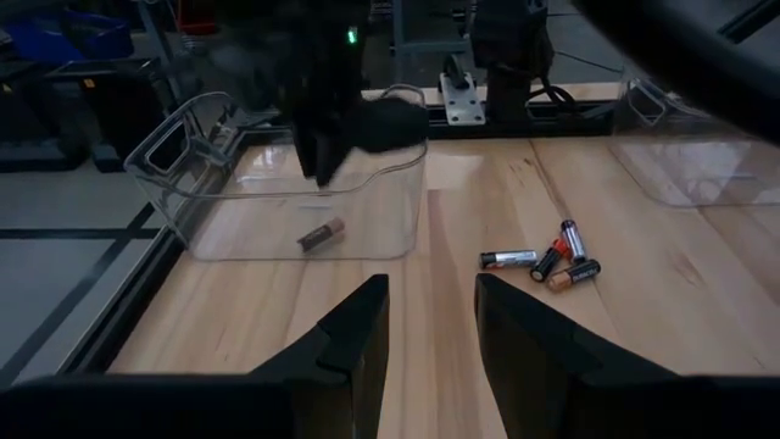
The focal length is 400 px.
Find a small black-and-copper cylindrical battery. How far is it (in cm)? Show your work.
Pixel: (583, 270)
Edges: (547, 286), (600, 265)
Span in pixels = √((600 - 547)² + (286 - 265)²) = 57 px
True span ≈ 5.0 cm
Distance from the camera = focal length × true span / span in pixels = 400 × 5.0 / 57 = 35.1 cm
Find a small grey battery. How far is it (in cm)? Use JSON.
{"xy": [569, 232], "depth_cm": 36.8}
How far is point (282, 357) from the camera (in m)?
0.062
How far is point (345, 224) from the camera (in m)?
0.349
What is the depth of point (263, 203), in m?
0.332
